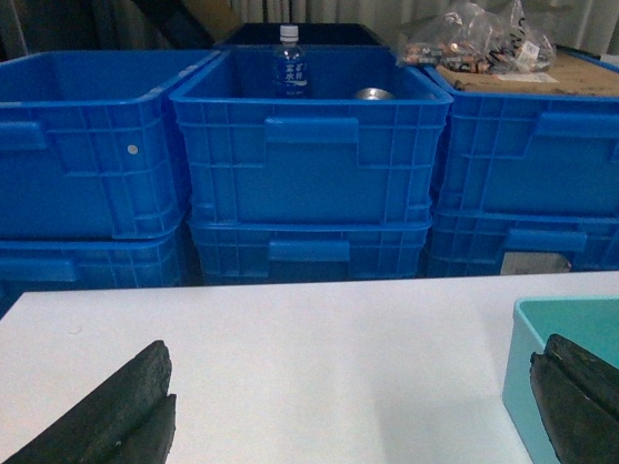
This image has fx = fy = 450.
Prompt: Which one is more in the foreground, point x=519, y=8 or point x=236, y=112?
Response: point x=236, y=112

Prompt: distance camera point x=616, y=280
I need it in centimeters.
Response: around 55.7 cm

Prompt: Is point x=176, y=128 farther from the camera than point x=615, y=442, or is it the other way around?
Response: point x=176, y=128

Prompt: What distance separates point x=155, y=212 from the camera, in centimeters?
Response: around 51.8 cm

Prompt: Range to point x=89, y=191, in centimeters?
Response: around 50.1 cm

